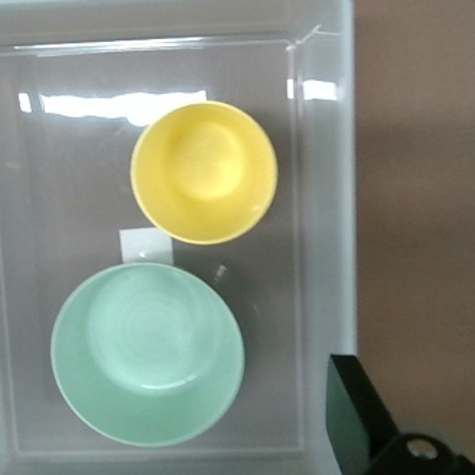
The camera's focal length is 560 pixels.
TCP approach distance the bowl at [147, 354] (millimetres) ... 226
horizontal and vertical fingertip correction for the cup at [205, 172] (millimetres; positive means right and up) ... [14, 44]
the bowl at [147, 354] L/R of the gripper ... left
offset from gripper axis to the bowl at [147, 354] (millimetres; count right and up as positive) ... [-27, -86]
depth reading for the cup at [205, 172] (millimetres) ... 379
